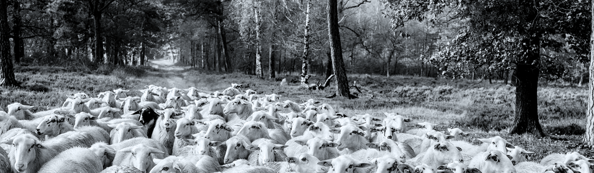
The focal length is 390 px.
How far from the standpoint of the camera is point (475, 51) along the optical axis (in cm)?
1045

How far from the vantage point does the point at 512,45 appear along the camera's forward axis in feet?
31.3

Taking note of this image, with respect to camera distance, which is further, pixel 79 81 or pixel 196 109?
pixel 79 81

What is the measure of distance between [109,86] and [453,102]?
15310 millimetres

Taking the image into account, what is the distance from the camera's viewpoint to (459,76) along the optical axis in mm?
11087

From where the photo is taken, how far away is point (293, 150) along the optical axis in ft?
22.6

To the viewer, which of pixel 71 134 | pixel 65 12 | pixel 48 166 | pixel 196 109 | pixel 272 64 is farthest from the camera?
pixel 272 64

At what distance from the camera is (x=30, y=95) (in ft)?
41.8

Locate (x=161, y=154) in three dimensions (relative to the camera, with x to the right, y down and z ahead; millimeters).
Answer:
(-2117, 1059, 6151)

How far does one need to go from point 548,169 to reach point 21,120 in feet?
30.1

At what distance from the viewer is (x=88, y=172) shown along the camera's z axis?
5.19 metres

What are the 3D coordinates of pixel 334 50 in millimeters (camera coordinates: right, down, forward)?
(1631, -1574, 17349)

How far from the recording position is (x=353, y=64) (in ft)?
172

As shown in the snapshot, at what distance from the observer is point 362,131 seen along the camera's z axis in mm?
7372

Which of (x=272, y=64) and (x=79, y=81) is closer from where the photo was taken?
(x=79, y=81)

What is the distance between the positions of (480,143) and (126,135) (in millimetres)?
7684

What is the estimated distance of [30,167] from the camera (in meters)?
5.36

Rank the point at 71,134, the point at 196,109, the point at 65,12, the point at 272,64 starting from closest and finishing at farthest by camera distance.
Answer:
the point at 71,134
the point at 196,109
the point at 65,12
the point at 272,64

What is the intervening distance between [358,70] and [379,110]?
149ft

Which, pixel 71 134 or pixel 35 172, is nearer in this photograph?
pixel 35 172

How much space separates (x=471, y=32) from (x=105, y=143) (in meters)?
9.03

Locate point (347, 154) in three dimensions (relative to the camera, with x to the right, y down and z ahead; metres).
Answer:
(0.84, 1.12, 6.51)

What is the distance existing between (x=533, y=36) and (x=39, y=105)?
13.6 metres
